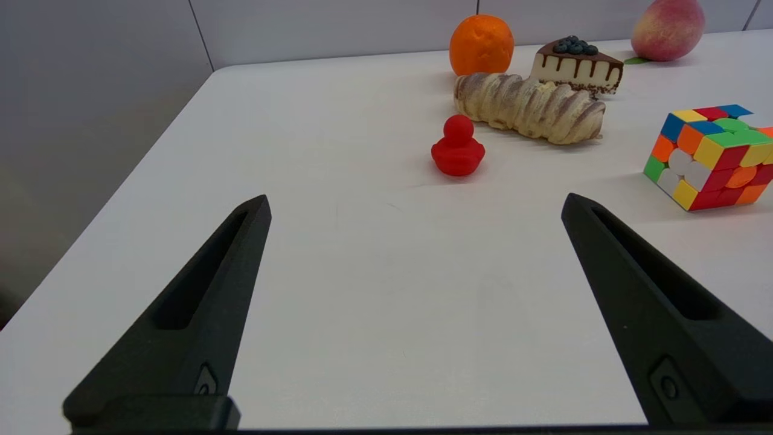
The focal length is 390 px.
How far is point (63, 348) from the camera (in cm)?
23.0
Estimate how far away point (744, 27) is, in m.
0.582
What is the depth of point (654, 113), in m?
0.405
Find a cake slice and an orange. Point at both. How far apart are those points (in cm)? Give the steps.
Cake slice: at (570, 62), depth ≈ 42.6 cm
Orange: at (481, 47), depth ≈ 43.7 cm
Offset across the image ≈ 9.8 cm
Depth offset = 43.7 − 42.6 = 1.1 cm
Distance = √(offset across the image² + depth offset²) = √(9.8² + 1.1²) = 9.9 cm
